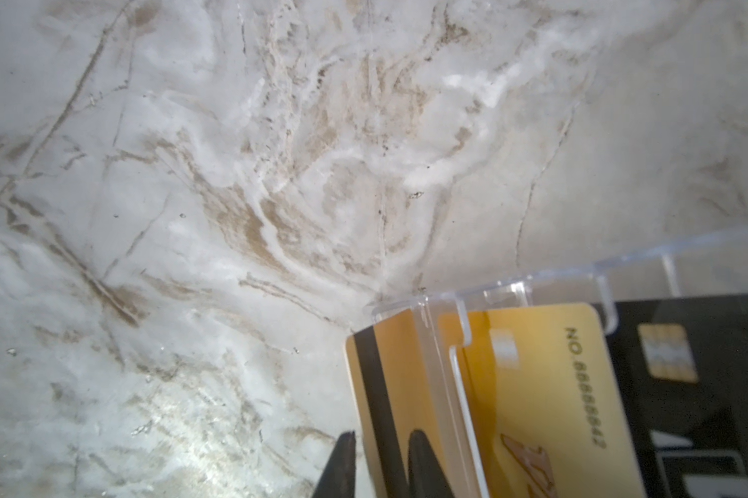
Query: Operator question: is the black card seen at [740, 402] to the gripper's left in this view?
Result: no
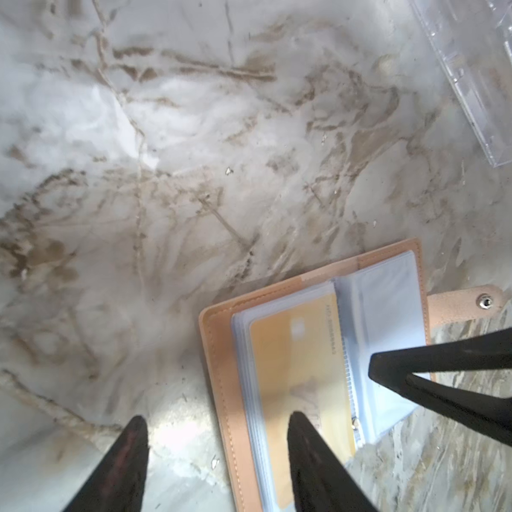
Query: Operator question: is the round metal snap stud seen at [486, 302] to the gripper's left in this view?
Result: no
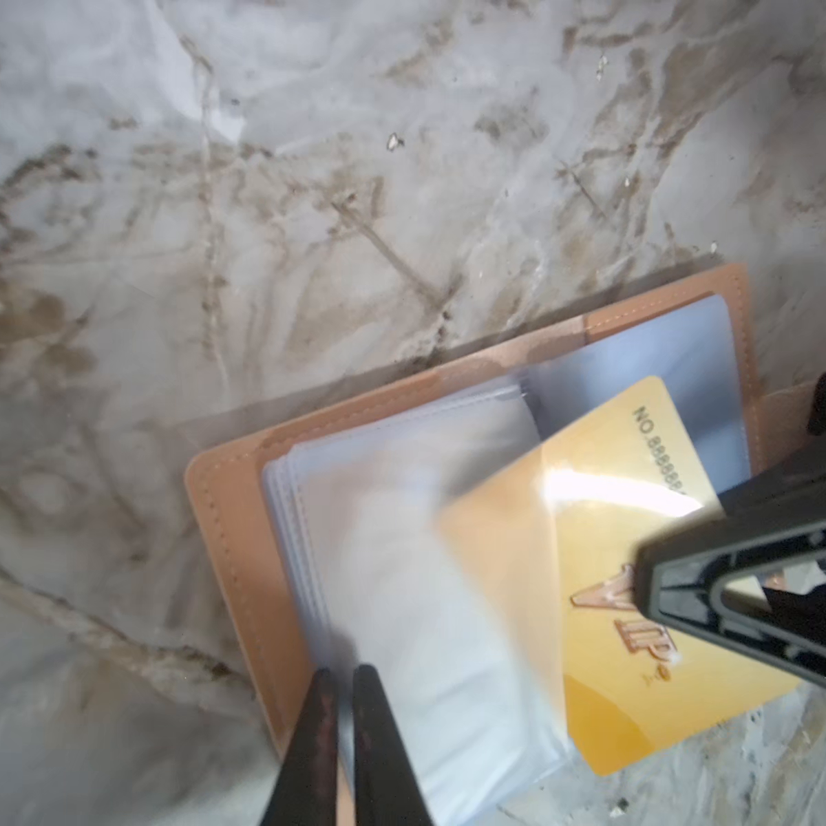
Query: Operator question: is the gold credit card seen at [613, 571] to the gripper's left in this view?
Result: no
